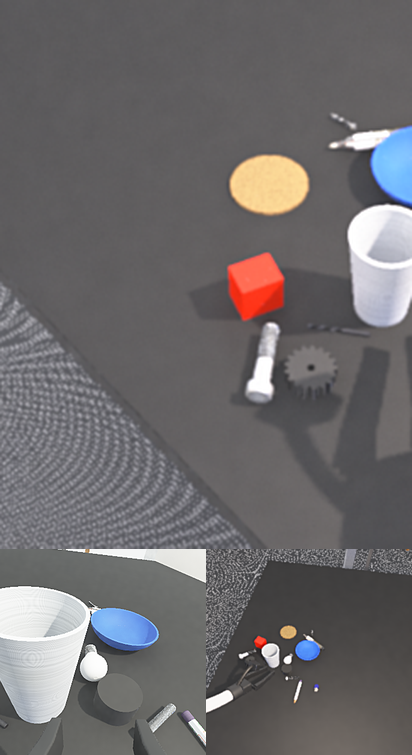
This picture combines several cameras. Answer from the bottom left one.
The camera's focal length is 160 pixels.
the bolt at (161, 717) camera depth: 7.1 in
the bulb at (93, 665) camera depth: 7.6 in
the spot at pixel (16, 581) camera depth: 16.4 in
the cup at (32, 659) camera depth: 3.7 in
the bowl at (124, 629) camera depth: 12.9 in
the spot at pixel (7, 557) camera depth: 21.8 in
